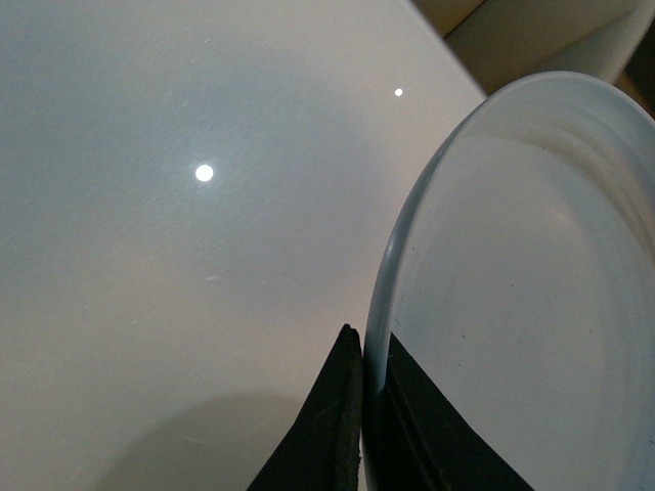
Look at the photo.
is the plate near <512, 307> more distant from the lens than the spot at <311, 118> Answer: Nope.
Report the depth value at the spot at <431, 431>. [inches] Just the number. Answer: 3
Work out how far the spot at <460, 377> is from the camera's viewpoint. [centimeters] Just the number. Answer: 13
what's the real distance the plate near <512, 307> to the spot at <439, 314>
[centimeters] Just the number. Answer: 4
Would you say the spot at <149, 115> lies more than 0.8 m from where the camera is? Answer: Nope.
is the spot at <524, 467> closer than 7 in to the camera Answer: Yep.
